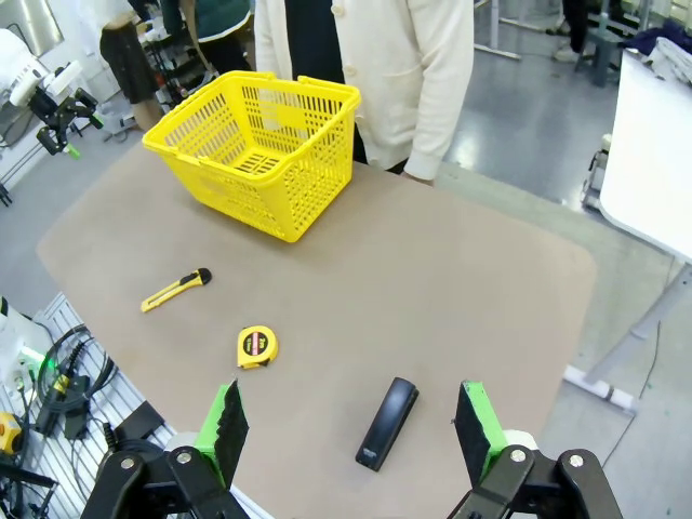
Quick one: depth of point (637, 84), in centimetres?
91.1
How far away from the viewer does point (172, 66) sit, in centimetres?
256.3
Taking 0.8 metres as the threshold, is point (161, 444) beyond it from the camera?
no
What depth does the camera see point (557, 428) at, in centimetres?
119.8
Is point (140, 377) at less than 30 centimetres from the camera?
no
